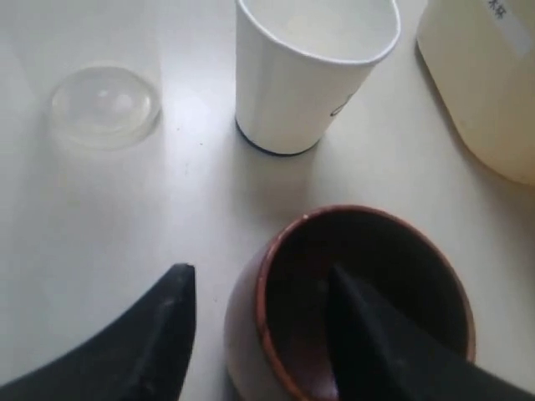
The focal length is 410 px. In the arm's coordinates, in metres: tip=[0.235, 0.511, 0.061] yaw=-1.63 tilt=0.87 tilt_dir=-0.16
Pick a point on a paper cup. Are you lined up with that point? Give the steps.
Paper cup: at (307, 53)
Going straight down, the gripper lands at: (264, 292)
Gap right in the picture ~ 0.013 m
Gap up in the picture ~ 0.085 m
Picture right, in the arm's axes = (cos(yaw), sin(yaw)) = (cos(-1.63), sin(-1.63)) = (-0.059, -0.998)
Picture up, in the arm's axes = (-sin(yaw), cos(yaw)) = (0.998, -0.059)
Move = gap right * picture right + gap up * picture up = 0.013 * (-0.059, -0.998) + 0.085 * (0.998, -0.059) = (0.084, -0.018) m
Target = tip + move = (0.235, 0.511) + (0.084, -0.018) = (0.319, 0.493) m
Length of the move = sqrt(0.084**2 + (-0.018)**2) = 0.086 m
Lined up (within 0.02 m)? 0.086 >= 0.02, so no
